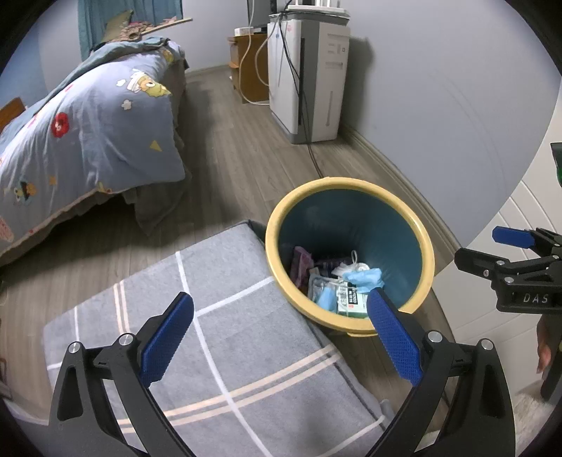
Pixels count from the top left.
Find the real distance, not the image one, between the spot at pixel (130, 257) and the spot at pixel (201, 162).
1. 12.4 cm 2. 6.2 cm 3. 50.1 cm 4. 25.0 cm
3
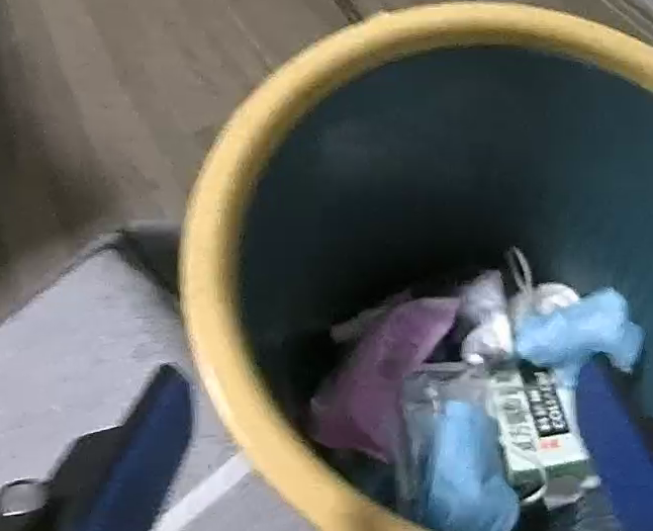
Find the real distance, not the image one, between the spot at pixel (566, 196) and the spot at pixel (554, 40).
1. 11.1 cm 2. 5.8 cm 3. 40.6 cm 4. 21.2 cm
1
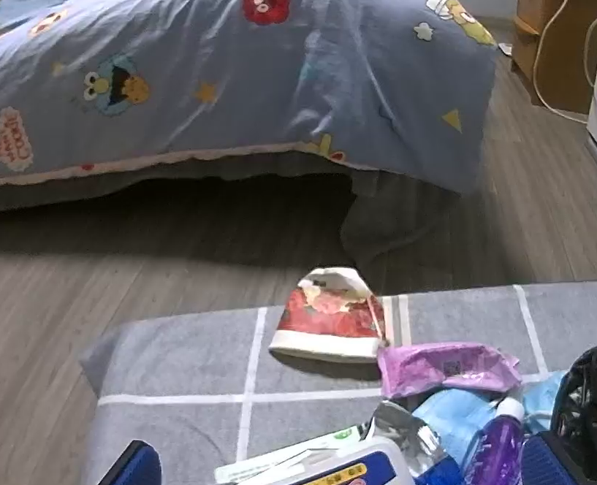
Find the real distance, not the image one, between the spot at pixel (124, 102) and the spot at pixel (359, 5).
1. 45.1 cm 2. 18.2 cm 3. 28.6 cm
1
